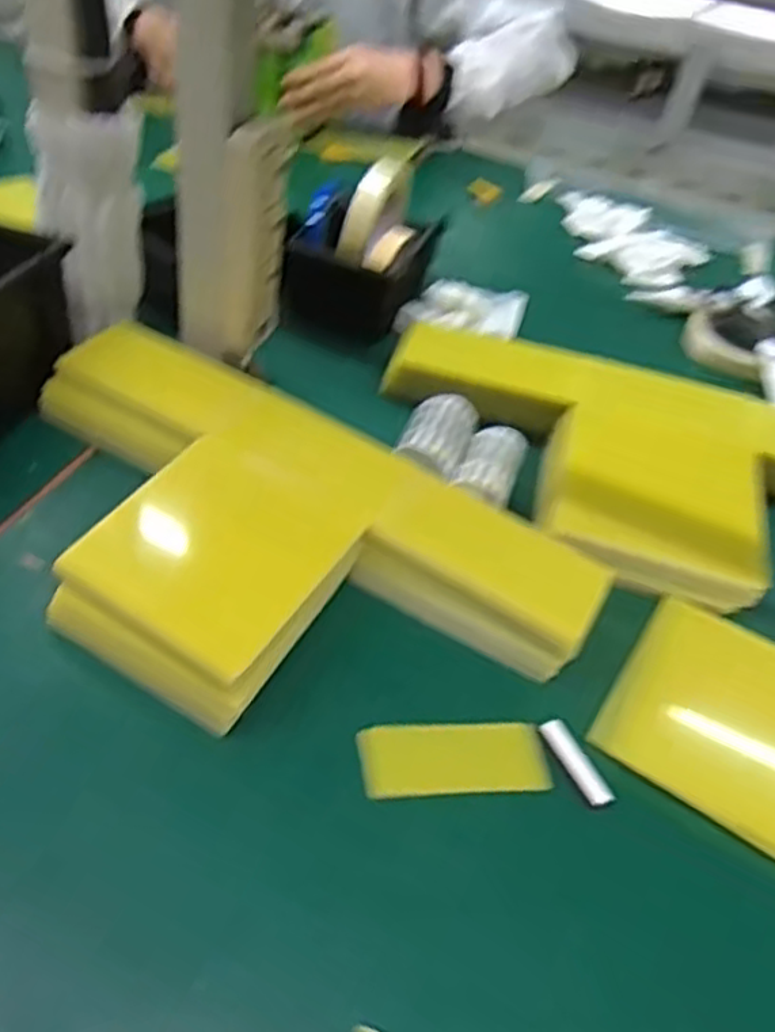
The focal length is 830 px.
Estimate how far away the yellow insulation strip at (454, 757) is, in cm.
48.0
